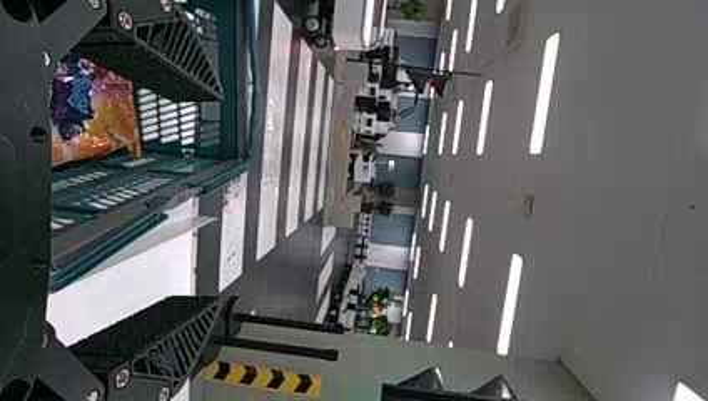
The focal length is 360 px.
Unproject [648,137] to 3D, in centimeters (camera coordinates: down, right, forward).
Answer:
(-39.0, 188.2, 229.3)

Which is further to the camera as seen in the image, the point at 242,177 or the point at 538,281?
the point at 538,281

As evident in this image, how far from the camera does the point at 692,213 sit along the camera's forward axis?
1.90 m

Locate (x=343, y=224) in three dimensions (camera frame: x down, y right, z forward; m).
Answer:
(0.496, -0.211, 6.928)

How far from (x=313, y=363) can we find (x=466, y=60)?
7.64m

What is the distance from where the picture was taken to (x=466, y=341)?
569.4 cm

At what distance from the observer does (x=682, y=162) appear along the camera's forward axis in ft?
6.59

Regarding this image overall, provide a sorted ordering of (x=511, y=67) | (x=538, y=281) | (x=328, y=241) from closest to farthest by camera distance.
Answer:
(x=538, y=281) → (x=511, y=67) → (x=328, y=241)

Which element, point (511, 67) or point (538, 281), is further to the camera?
point (511, 67)

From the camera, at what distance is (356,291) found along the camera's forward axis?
10539mm

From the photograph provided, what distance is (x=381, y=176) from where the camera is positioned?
12.18 m

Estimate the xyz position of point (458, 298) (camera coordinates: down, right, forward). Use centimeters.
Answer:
(179.6, 187.6, 651.7)

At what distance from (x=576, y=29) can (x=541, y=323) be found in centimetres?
279.5

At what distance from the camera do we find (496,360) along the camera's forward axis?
115.77 inches

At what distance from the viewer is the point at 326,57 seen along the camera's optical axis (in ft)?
17.64

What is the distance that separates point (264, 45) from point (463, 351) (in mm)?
2992

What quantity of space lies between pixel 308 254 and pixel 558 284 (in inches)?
139.31

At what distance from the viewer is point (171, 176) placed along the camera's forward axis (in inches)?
14.11

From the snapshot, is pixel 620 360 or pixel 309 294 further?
pixel 309 294

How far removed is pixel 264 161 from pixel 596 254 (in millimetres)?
2737

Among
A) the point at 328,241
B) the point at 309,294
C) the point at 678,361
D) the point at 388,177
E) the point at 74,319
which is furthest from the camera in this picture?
the point at 388,177

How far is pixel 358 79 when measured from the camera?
659.0 centimetres

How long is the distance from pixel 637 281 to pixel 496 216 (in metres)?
2.81
